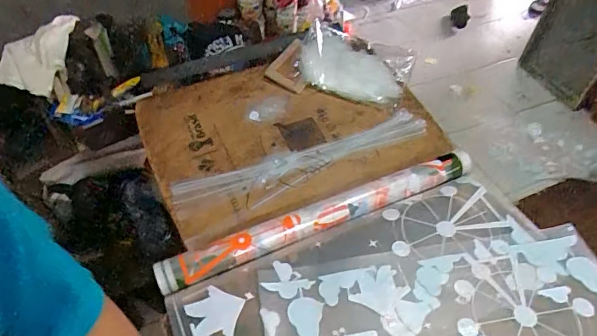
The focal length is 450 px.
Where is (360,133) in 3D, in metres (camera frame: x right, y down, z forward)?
(0.125, -0.070, 0.916)

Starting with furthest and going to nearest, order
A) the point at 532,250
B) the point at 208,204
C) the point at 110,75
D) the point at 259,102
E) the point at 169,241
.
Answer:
the point at 169,241, the point at 110,75, the point at 259,102, the point at 208,204, the point at 532,250

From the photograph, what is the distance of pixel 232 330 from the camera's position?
0.644m

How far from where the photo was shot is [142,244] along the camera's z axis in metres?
1.367

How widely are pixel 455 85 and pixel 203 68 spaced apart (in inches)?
64.03

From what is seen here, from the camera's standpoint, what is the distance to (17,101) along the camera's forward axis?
102.3cm

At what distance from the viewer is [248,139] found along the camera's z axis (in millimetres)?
898

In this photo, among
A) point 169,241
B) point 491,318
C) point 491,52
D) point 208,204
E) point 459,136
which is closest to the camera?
point 491,318

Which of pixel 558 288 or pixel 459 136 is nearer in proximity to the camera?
pixel 558 288

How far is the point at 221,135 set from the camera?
90.1 cm

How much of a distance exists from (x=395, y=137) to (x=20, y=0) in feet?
3.222

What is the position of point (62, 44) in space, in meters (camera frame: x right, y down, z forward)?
(-0.547, -0.287, 1.038)

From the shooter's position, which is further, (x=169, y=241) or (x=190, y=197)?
(x=169, y=241)

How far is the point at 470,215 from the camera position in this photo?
0.774 metres

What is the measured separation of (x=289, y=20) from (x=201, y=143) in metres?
1.482

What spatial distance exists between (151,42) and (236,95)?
1.032 feet

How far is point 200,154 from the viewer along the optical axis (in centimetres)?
87.8

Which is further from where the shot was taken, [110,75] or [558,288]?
[110,75]

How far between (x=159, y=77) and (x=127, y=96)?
10.5 cm

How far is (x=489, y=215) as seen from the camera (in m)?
0.774

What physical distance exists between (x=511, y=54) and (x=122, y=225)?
7.081ft

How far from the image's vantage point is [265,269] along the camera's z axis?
2.297 ft

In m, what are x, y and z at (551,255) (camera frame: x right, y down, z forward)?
(0.401, 0.139, 0.719)
